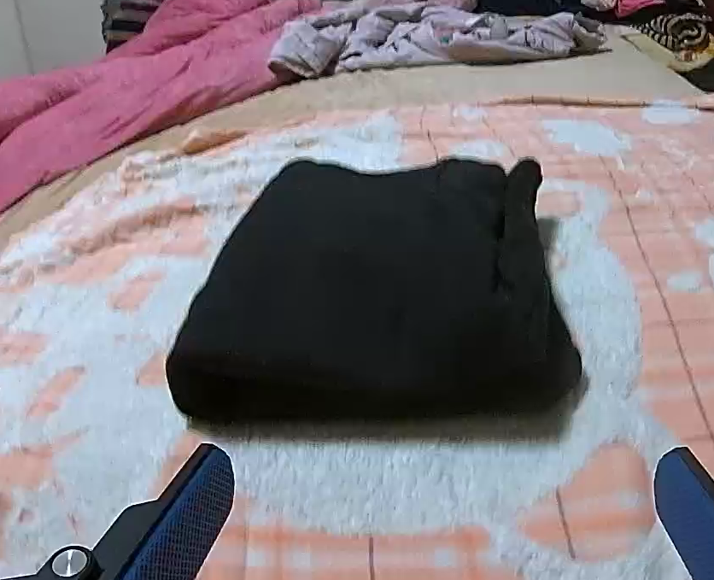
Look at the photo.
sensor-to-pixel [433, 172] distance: 14 in
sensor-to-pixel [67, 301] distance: 17 in
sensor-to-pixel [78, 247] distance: 19 in
